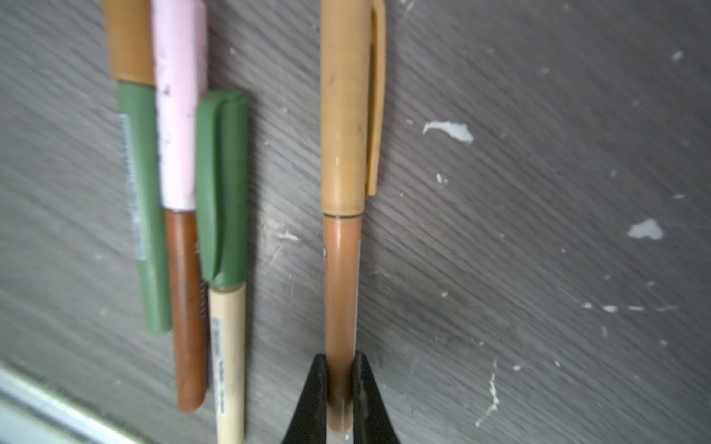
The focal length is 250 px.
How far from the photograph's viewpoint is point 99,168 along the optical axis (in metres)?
0.087

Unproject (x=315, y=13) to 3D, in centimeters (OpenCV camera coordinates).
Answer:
(-0.7, -5.8, 7.3)

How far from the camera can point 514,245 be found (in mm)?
87

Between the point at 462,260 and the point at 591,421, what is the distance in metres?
0.090

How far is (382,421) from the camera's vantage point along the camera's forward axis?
0.206 ft

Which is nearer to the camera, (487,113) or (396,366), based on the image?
(487,113)

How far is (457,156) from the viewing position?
81 millimetres

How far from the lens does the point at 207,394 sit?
11.0 centimetres

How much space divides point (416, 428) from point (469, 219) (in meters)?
0.089

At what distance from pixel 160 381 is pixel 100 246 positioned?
0.197ft

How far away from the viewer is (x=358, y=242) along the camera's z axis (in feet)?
0.252

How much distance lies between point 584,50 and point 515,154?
3.1 centimetres

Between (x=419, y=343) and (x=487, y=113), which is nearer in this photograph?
(x=487, y=113)

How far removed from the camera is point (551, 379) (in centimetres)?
10.0

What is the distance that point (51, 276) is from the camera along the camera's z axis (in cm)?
9.9

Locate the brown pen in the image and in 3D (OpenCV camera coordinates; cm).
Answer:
[341,288], at (0.0, 1.9, 7.7)

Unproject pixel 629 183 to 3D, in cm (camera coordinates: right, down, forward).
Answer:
(9.4, -1.3, 8.1)
